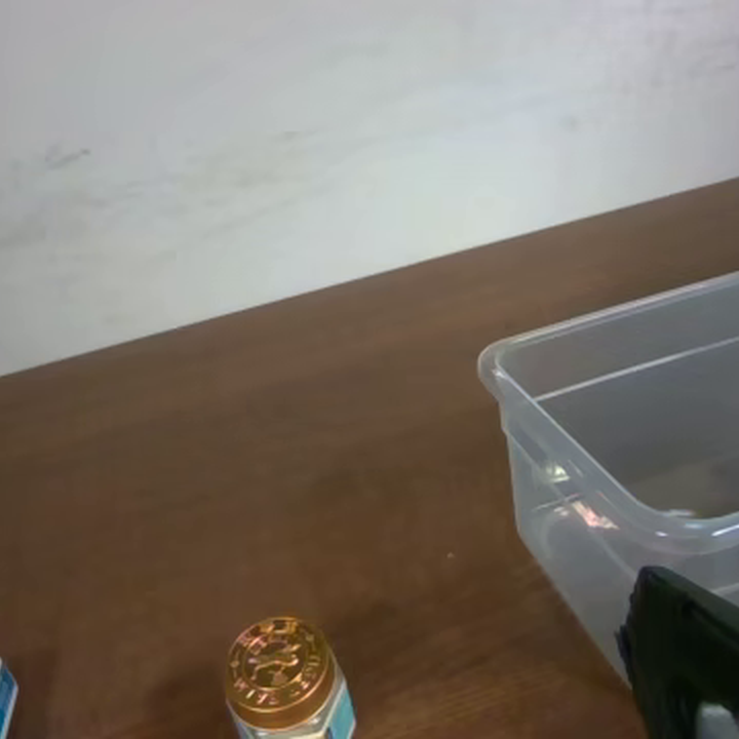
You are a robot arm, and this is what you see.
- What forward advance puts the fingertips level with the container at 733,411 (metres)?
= 0.225
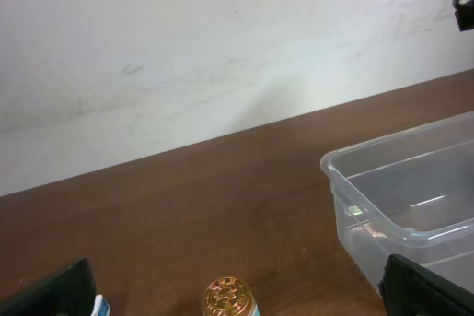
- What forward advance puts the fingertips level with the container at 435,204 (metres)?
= 0.220
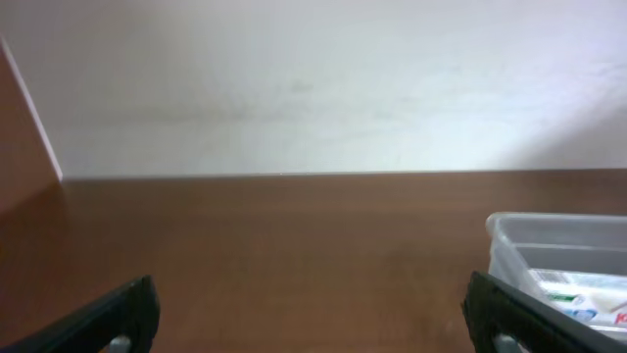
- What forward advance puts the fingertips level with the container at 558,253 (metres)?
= 0.161
